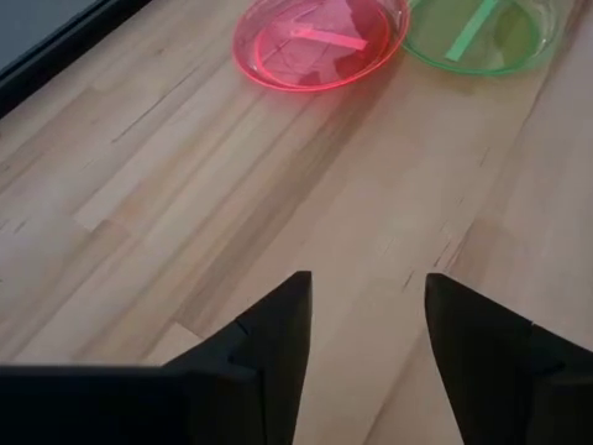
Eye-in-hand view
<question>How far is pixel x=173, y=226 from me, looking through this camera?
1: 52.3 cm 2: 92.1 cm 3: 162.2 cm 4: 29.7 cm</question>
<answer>4</answer>
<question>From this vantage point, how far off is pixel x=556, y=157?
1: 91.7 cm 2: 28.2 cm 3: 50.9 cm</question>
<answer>2</answer>
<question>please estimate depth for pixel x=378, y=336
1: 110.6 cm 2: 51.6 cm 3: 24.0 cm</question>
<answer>3</answer>
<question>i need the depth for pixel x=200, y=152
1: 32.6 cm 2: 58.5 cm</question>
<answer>1</answer>
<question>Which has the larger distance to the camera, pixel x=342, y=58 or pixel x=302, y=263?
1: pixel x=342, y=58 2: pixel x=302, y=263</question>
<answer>1</answer>
